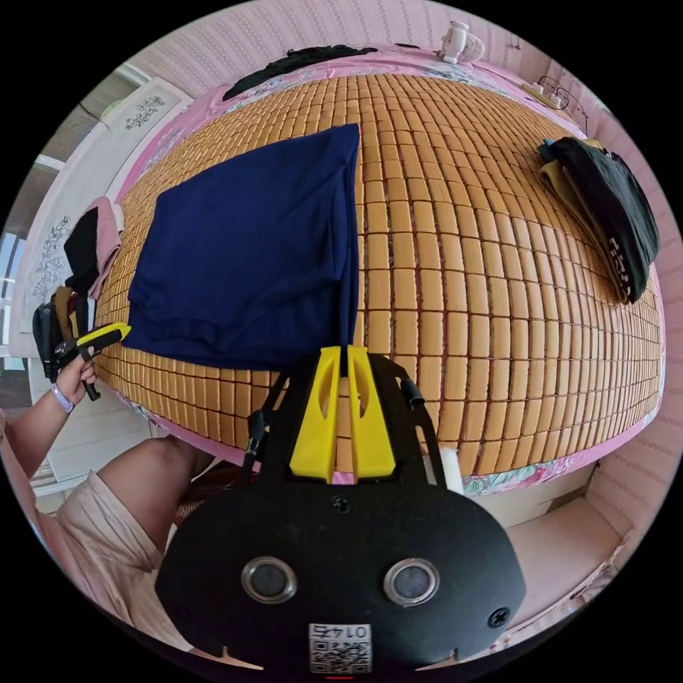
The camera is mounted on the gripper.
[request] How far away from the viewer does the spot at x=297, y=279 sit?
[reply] The spot at x=297, y=279 sits about 18.0 centimeters away.
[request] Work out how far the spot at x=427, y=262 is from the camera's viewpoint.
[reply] It's about 17.5 centimeters away.
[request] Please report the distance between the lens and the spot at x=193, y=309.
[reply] Depth: 20.1 centimeters.
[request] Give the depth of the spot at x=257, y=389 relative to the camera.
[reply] Estimated at 20.7 centimeters.
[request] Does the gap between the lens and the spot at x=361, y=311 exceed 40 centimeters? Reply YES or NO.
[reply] NO
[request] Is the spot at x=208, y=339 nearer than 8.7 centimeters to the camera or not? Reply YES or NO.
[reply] NO
